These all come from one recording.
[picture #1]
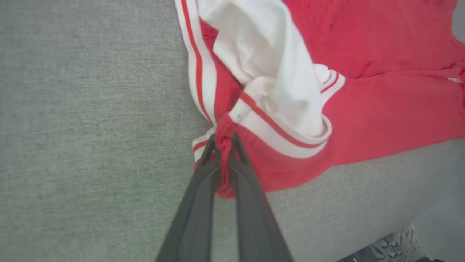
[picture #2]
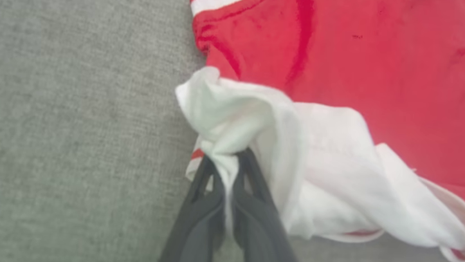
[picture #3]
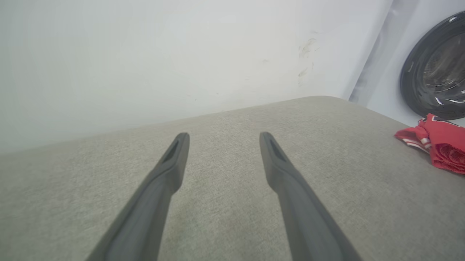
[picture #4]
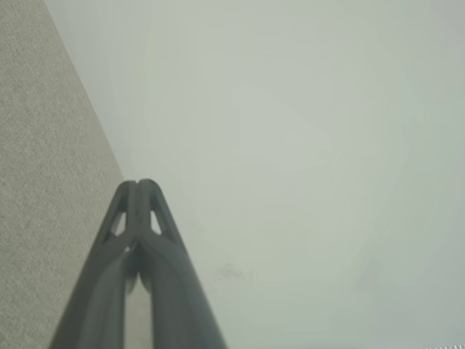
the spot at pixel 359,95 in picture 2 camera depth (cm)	18
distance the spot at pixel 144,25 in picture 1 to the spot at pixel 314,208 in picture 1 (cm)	21
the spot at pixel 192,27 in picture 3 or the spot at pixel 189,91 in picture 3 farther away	spot at pixel 189,91 in picture 3
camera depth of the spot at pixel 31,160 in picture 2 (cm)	12
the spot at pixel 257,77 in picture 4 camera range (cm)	62
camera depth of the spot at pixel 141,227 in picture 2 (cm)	12
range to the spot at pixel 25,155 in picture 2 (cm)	11
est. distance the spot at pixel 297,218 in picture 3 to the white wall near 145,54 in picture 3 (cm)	44
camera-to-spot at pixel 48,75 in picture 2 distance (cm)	13
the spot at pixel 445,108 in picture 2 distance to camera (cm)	21
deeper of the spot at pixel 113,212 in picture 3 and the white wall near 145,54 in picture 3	white wall near 145,54 in picture 3
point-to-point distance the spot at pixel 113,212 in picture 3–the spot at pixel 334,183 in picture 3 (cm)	23
